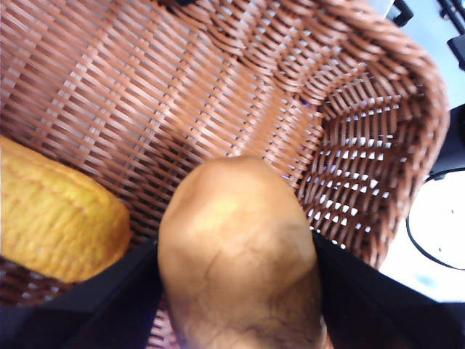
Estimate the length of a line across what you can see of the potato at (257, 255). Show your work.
Real size: about 5.0 cm
Edge pixels: (159, 273), (314, 246)
Apparent size = sqrt((314 - 159)^2 + (273 - 246)^2) = 157 px
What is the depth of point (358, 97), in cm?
21.7
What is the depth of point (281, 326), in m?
0.097
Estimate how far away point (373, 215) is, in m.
0.192
